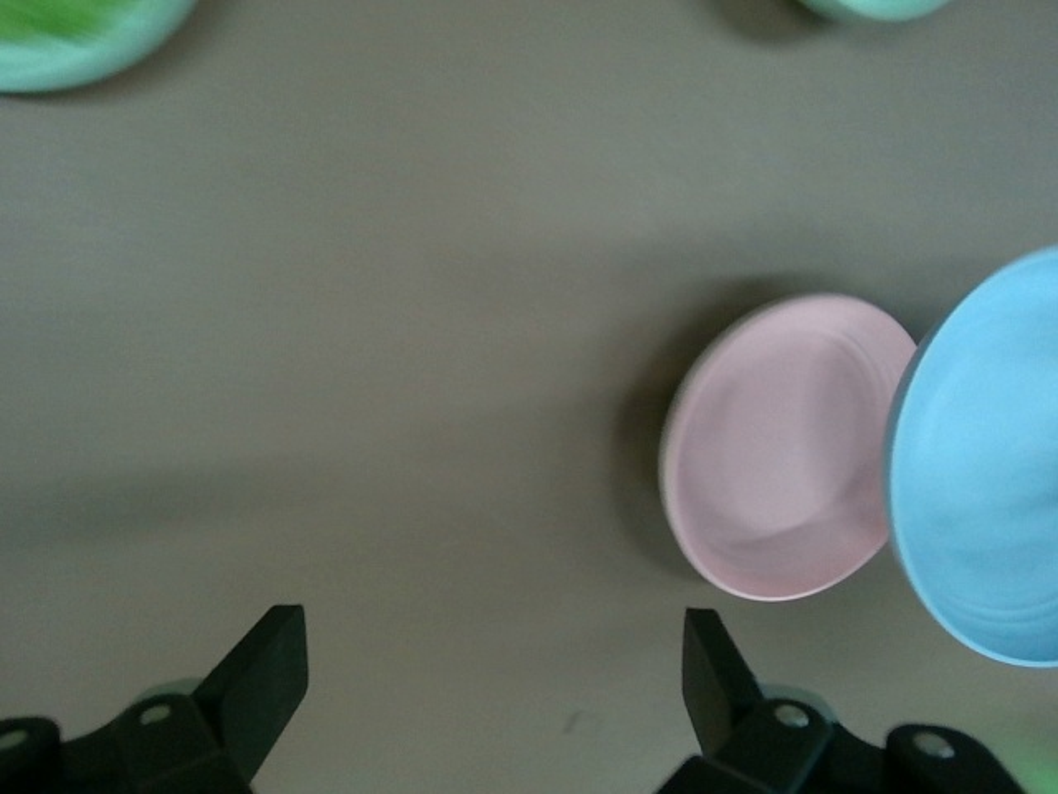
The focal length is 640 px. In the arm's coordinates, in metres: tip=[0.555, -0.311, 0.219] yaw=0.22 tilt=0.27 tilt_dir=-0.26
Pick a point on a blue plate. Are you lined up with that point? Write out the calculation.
Blue plate: at (971, 463)
Going straight down, the gripper lands at: (425, 439)
Error right in the picture ≈ 0.323 m
Error up in the picture ≈ -0.028 m
Picture right, in the arm's axes = (cos(yaw), sin(yaw)) = (cos(0.22), sin(0.22)) = (0.976, 0.218)
Picture up, in the arm's axes = (-sin(yaw), cos(yaw)) = (-0.218, 0.976)
Move = error right · picture right + error up · picture up = 0.323 · (0.976, 0.218) + (-0.028) · (-0.218, 0.976) = (0.321, 0.043) m
Goal = tip + move = (0.555, -0.311) + (0.321, 0.043) = (0.876, -0.268) m
Length of the move = √(0.321² + 0.043²) = 0.324 m
Lined up (within 0.02 m)? 0.324 ≥ 0.02, so no
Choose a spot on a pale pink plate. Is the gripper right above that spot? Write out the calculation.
Pale pink plate: at (772, 439)
Going straight down, the gripper lands at: (425, 439)
Error right in the picture ≈ 0.217 m
Error up in the picture ≈ -0.016 m
Picture right, in the arm's axes = (cos(yaw), sin(yaw)) = (cos(0.22), sin(0.22)) = (0.976, 0.218)
Picture up, in the arm's axes = (-sin(yaw), cos(yaw)) = (-0.218, 0.976)
Move = error right · picture right + error up · picture up = 0.217 · (0.976, 0.218) + (-0.016) · (-0.218, 0.976) = (0.215, 0.032) m
Goal = tip + move = (0.555, -0.311) + (0.215, 0.032) = (0.770, -0.279) m
Length of the move = √(0.215² + 0.032²) = 0.217 m
Lined up (within 0.02 m)? 0.217 ≥ 0.02, so no
